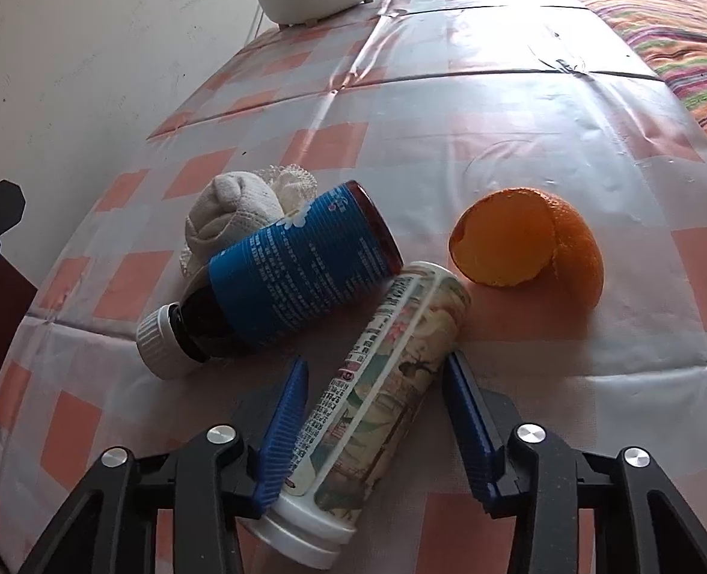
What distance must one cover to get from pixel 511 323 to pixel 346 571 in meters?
0.108

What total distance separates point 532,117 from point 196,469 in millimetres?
252

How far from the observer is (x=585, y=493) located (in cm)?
5.9

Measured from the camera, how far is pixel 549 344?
122 mm

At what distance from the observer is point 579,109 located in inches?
7.76

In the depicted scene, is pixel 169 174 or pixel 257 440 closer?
pixel 257 440

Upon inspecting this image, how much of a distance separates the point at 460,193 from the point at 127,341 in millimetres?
205

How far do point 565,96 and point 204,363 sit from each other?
0.938ft

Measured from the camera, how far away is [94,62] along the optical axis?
443mm

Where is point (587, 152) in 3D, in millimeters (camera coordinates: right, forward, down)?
(134, 172, -77)

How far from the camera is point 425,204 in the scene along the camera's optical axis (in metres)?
0.182

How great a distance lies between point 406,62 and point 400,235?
0.227m

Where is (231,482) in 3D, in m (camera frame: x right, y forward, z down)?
(-0.026, 0.067, 0.041)

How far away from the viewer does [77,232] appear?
30.0 centimetres

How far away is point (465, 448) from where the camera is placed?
88 mm

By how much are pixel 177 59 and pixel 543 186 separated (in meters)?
0.800

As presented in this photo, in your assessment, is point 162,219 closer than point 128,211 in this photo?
Yes

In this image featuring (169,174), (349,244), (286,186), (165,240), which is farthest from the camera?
(169,174)

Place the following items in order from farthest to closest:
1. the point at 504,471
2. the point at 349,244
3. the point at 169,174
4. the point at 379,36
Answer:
the point at 379,36, the point at 169,174, the point at 349,244, the point at 504,471

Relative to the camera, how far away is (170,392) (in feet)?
0.517

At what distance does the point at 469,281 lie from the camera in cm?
14.8

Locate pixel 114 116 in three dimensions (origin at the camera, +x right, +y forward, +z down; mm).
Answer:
(-443, 520, -305)

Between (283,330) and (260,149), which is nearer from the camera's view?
(283,330)
